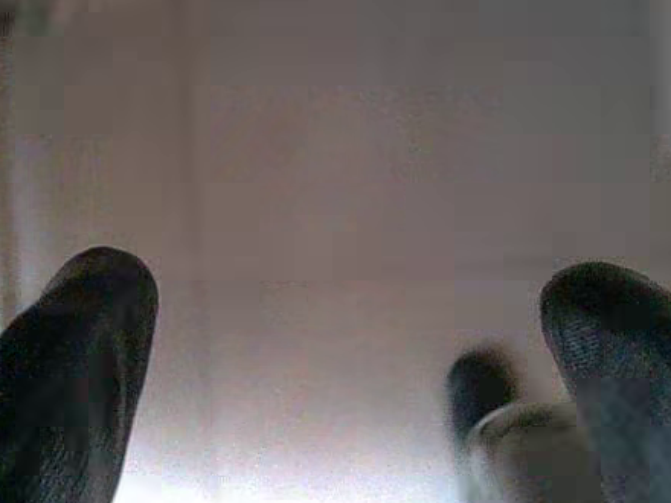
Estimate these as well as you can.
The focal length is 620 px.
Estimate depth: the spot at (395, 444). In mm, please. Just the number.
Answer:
640
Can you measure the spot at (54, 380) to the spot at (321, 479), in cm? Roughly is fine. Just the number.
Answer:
62
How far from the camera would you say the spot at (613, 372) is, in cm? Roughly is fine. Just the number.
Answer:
8
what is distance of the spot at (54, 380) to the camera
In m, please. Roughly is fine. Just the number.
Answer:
0.06
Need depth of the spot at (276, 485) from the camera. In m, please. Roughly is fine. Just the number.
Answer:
0.64
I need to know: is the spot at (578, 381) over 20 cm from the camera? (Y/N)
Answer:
N
